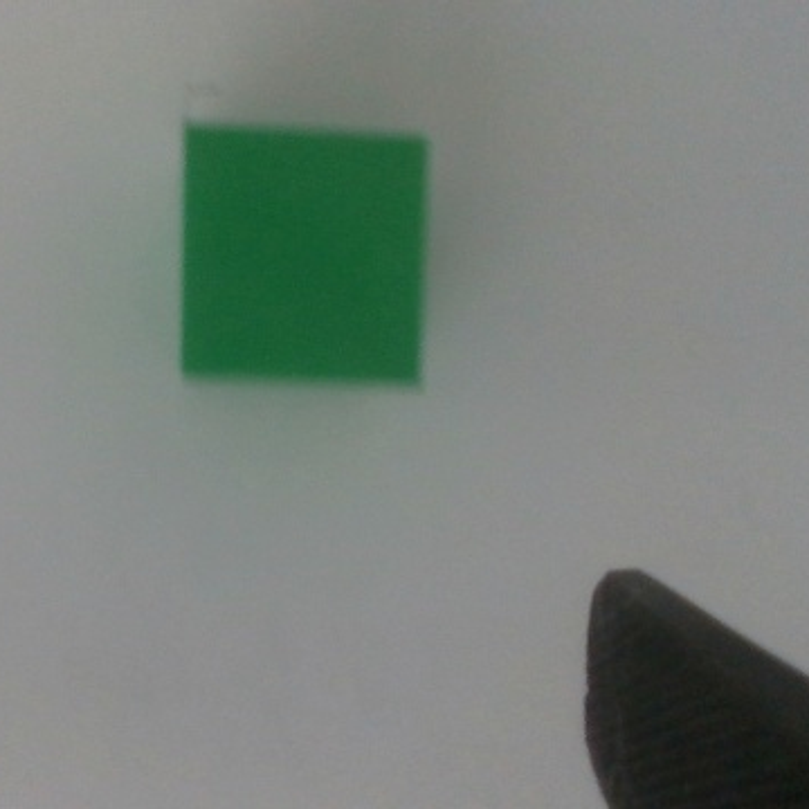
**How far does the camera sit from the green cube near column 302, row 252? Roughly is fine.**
Depth: 8 inches.

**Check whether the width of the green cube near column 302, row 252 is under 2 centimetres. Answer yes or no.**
No

